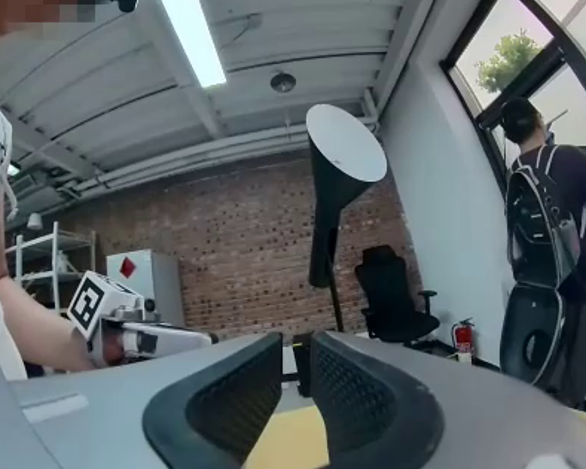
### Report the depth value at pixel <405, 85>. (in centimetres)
around 173.5cm

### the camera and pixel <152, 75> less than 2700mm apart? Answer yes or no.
yes

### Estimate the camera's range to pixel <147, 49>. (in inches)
around 48.8in

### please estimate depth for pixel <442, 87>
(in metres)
around 1.411m

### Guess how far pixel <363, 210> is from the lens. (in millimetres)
around 2417mm

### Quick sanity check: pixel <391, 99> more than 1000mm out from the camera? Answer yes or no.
yes

